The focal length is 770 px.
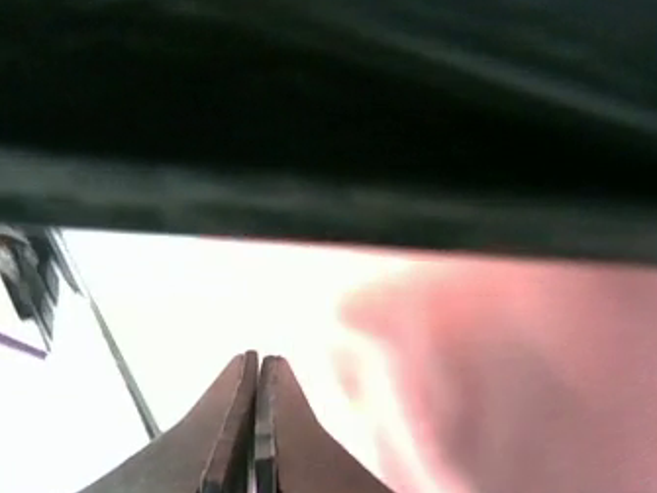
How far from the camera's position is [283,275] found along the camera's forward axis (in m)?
0.21

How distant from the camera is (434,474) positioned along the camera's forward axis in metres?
0.17

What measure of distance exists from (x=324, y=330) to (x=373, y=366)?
0.02 meters

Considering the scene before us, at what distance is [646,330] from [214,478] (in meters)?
0.07

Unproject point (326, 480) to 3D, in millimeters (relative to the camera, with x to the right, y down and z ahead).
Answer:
(0, 25, 82)

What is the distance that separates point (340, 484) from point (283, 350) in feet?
0.47

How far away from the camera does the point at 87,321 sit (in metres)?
0.36

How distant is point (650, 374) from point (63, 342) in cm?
34.2

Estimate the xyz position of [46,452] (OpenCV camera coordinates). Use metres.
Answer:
(-0.190, 0.138, 0.501)

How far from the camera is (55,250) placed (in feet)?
1.21

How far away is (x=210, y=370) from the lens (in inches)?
10.34

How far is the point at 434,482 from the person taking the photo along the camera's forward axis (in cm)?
16.9

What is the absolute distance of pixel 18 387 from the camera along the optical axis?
20.49 inches

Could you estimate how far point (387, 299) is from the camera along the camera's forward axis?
0.17 metres

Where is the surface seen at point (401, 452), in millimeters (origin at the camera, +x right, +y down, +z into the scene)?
(17, 49, 183)

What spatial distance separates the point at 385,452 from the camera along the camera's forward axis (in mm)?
190
